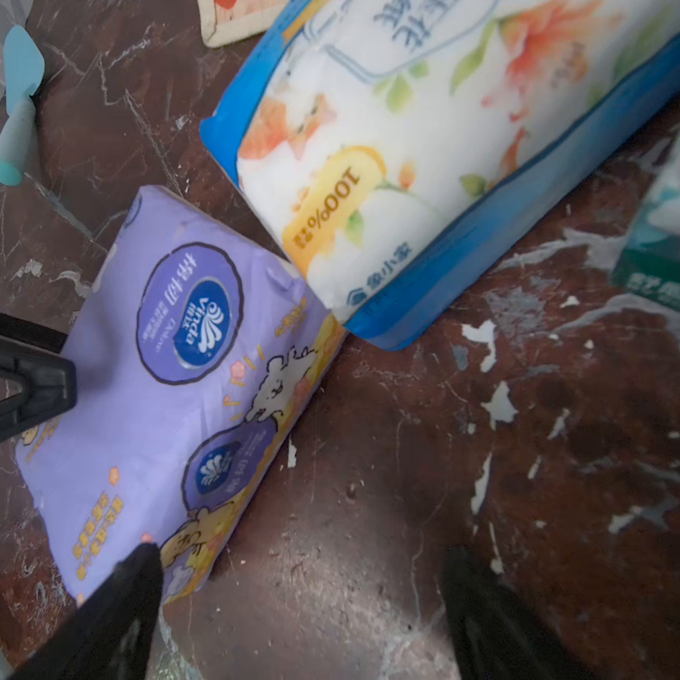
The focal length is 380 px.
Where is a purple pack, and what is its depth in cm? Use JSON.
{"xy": [203, 343], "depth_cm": 12.5}
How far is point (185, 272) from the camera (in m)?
0.13
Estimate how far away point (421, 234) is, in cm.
8.5
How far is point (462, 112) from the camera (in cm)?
8.1
